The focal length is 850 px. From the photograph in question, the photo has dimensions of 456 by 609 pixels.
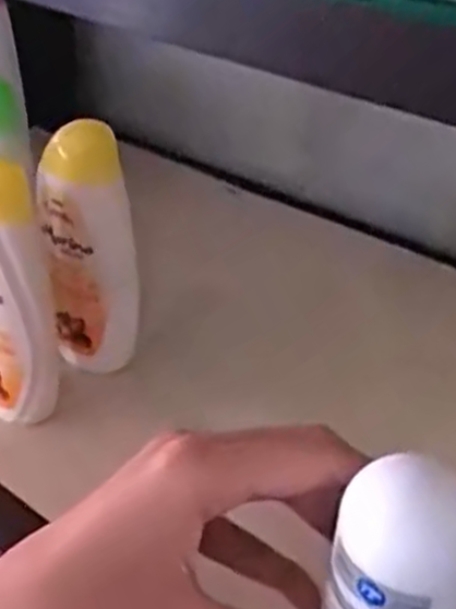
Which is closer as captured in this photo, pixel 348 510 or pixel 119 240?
pixel 348 510

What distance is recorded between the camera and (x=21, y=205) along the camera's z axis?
33.9cm

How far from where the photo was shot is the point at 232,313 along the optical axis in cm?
47.6

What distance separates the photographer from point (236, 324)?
47.5 centimetres

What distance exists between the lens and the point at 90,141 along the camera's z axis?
1.166ft

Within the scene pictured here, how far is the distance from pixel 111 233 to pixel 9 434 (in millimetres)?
127

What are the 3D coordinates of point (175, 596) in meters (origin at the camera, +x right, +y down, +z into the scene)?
(-0.015, 0.081, 0.243)

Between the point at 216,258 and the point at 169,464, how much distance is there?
0.243 metres

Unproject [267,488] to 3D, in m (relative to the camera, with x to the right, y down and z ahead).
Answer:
(0.011, 0.054, 0.254)

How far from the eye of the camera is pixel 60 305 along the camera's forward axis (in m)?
0.388

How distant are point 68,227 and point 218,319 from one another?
131 millimetres

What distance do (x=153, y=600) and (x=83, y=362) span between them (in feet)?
0.603

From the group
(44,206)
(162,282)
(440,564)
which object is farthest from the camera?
(162,282)

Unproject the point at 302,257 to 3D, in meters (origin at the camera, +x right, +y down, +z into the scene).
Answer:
(0.042, -0.027, 0.487)

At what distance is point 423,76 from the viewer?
6.97 inches

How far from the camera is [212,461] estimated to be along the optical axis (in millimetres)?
250

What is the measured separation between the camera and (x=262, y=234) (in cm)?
49.1

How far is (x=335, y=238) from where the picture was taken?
488mm

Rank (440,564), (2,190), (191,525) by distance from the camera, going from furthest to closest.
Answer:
1. (2,190)
2. (191,525)
3. (440,564)

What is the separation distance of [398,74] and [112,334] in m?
0.244

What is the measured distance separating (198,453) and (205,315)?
8.92 inches

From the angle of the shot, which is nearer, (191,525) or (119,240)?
(191,525)

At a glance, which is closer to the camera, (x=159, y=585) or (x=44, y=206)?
(x=159, y=585)
